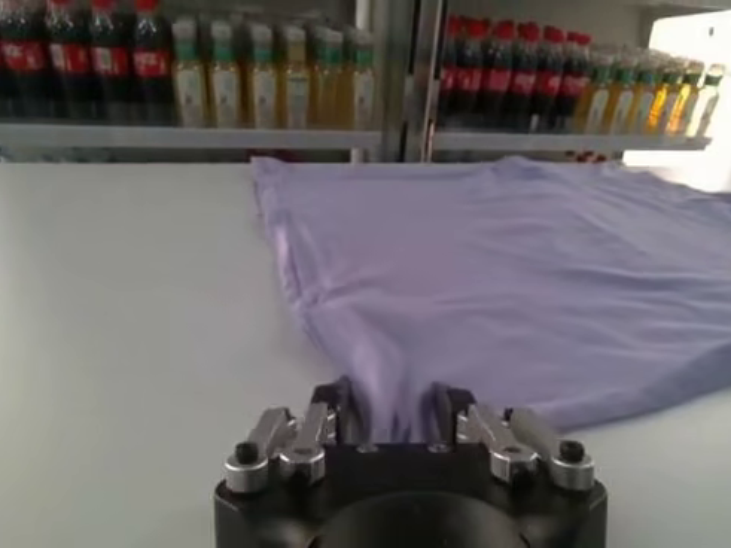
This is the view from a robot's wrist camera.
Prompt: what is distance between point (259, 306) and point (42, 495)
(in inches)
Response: Best guess: 6.0 in.

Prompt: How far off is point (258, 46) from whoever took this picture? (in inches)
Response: Its depth is about 39.1 in.

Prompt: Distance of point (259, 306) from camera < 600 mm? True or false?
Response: true

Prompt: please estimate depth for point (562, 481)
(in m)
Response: I'd say 0.157 m.

